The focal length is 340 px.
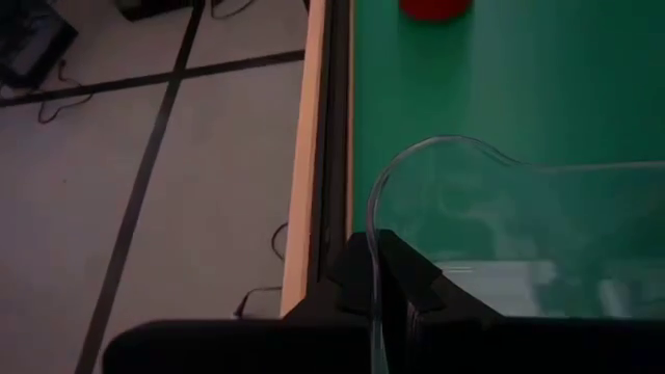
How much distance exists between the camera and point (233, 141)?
1432 millimetres

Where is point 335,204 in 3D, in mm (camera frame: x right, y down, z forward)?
(0, 8, 206)

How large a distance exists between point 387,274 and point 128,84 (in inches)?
83.04

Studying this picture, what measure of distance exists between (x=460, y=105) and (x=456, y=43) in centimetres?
5.8

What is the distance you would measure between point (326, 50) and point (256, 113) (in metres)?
1.26

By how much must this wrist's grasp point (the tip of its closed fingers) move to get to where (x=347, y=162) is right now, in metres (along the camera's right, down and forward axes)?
(-0.002, -0.038, 0.118)

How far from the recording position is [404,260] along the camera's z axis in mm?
83

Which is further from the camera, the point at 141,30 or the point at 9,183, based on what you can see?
the point at 141,30

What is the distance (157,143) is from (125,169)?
0.607ft

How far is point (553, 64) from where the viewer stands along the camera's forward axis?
8.83 inches

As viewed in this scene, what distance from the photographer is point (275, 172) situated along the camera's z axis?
131.4 cm

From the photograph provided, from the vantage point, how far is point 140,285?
4.109 ft

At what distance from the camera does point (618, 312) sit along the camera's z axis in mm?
170

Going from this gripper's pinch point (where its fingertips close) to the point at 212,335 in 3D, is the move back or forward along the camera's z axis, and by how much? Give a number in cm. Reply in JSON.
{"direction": "back", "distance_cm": 7.5}

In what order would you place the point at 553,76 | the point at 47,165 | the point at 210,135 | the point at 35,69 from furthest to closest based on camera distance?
the point at 35,69, the point at 47,165, the point at 210,135, the point at 553,76

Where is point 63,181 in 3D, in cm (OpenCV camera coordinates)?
(-129.2, -4.4, 158.7)

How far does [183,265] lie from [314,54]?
1178 mm

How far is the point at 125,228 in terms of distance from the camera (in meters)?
1.38

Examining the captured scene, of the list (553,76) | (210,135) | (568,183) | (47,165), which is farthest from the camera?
(47,165)

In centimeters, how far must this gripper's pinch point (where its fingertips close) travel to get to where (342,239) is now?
9.1

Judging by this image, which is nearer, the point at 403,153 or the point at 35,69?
the point at 403,153

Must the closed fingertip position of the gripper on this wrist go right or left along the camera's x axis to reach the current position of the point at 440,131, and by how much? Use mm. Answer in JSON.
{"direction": "right", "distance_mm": 60}

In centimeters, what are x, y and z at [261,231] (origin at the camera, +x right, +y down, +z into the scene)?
(-26.7, 14.8, 122.4)

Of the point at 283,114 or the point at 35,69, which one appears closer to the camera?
the point at 283,114

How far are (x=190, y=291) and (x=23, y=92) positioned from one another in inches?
71.37

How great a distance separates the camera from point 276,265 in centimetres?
115.5

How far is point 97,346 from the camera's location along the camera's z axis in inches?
47.11
